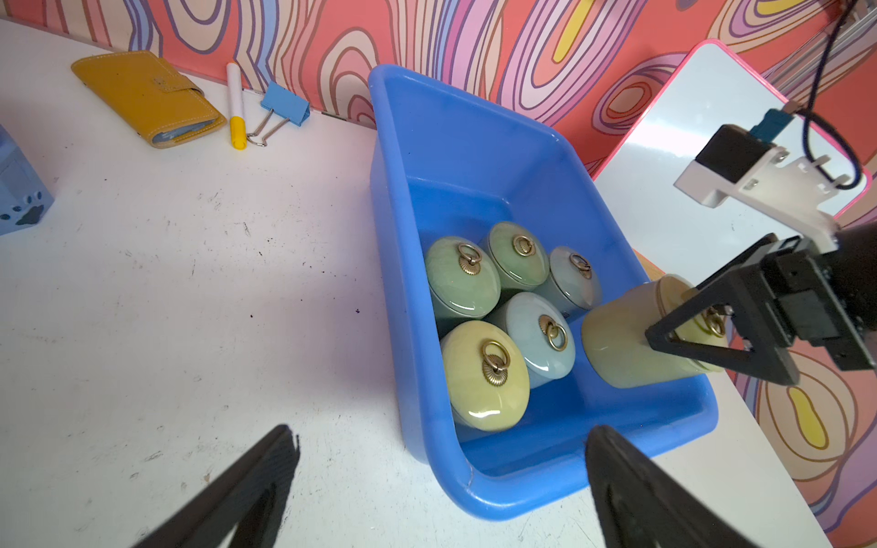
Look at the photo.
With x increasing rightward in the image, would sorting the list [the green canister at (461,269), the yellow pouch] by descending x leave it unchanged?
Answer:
yes
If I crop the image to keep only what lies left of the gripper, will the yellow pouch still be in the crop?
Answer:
yes
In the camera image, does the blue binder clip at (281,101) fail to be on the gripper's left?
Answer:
no
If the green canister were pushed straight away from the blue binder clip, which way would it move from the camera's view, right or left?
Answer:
right
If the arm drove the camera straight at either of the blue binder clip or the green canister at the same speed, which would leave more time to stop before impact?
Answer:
the blue binder clip
